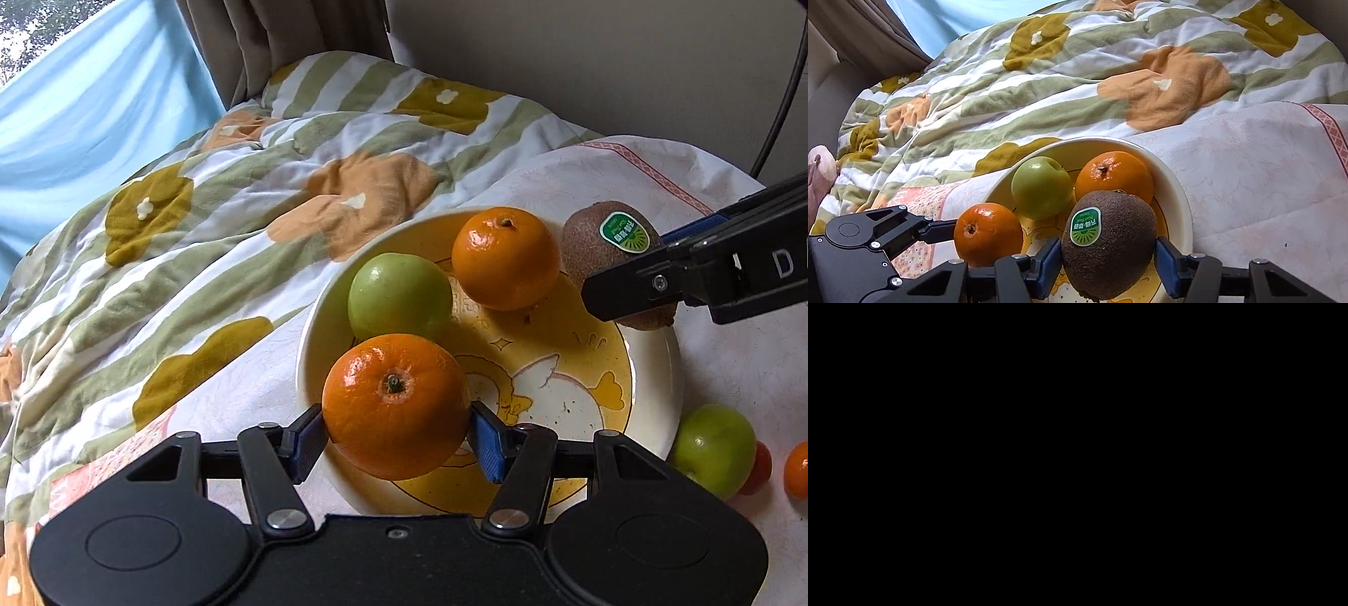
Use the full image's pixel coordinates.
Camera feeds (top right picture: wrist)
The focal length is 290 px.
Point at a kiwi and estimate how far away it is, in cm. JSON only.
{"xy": [1110, 242], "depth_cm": 12.4}
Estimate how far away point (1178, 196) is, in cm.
20.9
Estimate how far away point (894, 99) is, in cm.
101.5
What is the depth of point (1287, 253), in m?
0.19
